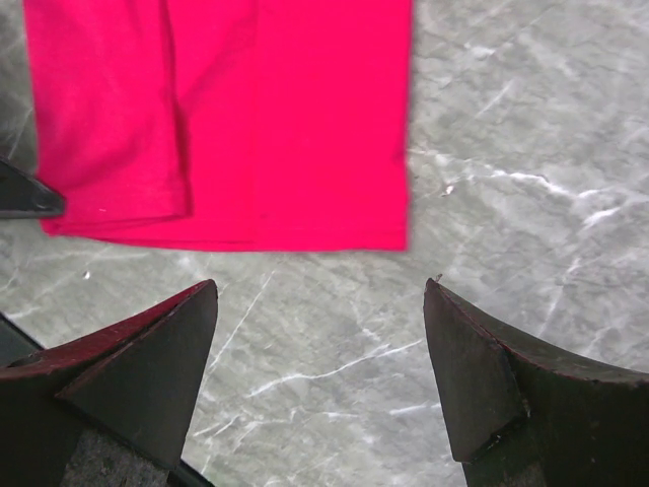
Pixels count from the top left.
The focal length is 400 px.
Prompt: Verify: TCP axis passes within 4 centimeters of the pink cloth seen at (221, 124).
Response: no

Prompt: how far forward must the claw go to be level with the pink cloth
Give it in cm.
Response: 14.0 centimeters

